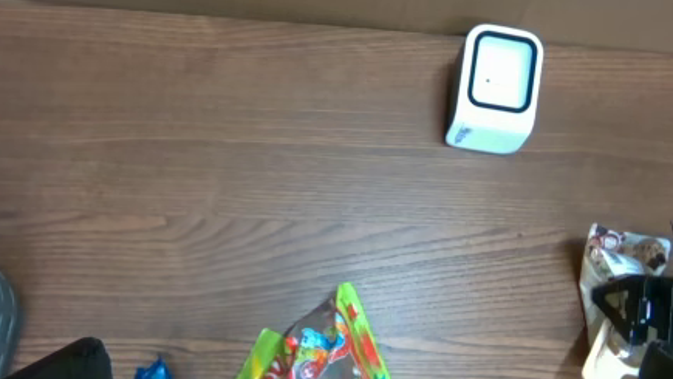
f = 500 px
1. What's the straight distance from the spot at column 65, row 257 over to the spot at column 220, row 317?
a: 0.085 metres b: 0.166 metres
b
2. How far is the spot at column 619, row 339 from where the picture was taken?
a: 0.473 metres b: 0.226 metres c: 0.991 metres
a
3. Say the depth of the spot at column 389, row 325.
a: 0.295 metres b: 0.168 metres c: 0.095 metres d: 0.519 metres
d
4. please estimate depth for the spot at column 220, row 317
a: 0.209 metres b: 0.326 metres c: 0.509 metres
c
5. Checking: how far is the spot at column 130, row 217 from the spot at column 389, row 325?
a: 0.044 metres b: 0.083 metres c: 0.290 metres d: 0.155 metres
c
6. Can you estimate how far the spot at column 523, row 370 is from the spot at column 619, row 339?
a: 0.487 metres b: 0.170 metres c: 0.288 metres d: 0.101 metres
d
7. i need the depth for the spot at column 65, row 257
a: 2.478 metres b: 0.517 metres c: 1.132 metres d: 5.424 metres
b
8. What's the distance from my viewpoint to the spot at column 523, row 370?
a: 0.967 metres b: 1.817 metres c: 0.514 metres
c
